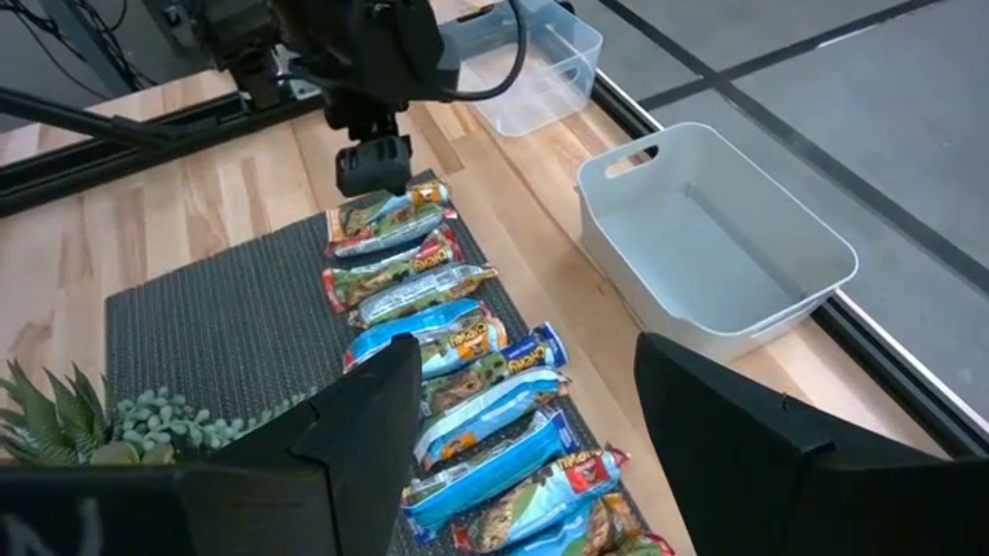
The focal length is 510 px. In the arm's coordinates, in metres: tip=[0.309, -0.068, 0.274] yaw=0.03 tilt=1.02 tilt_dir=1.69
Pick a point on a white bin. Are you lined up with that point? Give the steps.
White bin: at (722, 260)
Where the gripper would land, going straight down: below the image
Offset right in the image: about 0.164 m
Offset up in the image: about 0.237 m
Image right, in the arm's axes = (cos(yaw), sin(yaw)) = (cos(0.03), sin(0.03)) = (1.000, 0.030)
Image up, in the arm's axes = (-sin(yaw), cos(yaw)) = (-0.030, 1.000)
Move = offset right * image right + offset up * image up = 0.164 * (1.000, 0.030) + 0.237 * (-0.030, 1.000) = (0.157, 0.242) m
Goal = tip + move = (0.309, -0.068) + (0.157, 0.242) = (0.466, 0.174) m
Length of the move = sqrt(0.157^2 + 0.242^2) = 0.288 m
Lined up (within 0.02 m)? 0.288 >= 0.02, so no
